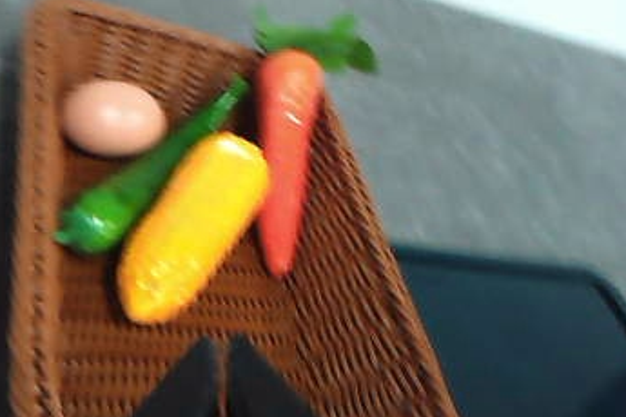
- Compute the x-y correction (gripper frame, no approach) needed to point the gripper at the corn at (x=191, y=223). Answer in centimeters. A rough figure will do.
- 2 cm to the left, then 10 cm down
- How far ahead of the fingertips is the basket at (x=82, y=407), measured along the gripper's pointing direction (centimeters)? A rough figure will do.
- 19 cm
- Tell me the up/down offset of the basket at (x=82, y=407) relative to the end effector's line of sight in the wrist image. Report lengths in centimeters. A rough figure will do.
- 15 cm down
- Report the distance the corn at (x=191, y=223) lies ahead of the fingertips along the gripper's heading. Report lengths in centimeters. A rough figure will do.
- 25 cm
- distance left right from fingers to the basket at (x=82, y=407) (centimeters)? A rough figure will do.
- 6 cm to the left
